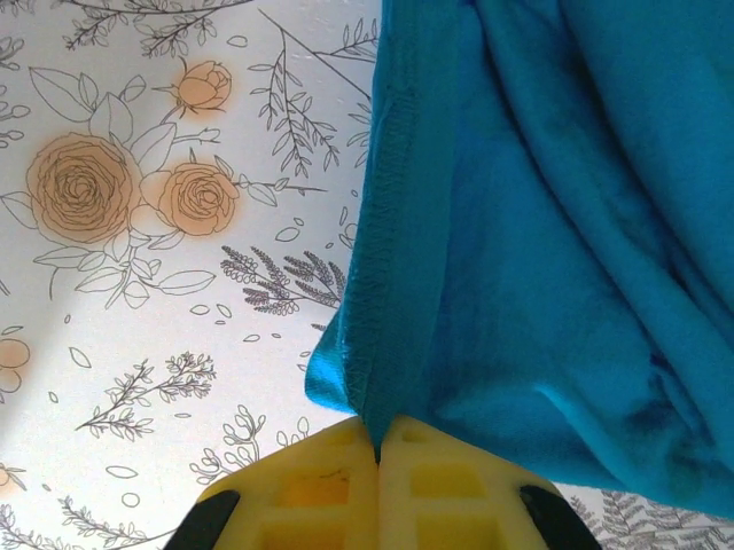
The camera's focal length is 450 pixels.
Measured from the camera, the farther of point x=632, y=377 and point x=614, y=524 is point x=614, y=524.
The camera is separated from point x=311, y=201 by 163 mm.
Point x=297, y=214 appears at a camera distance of 163 mm.
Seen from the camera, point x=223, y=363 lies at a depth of 165 mm.
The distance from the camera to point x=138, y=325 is 162 mm.
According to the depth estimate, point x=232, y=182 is 161 mm from the camera.
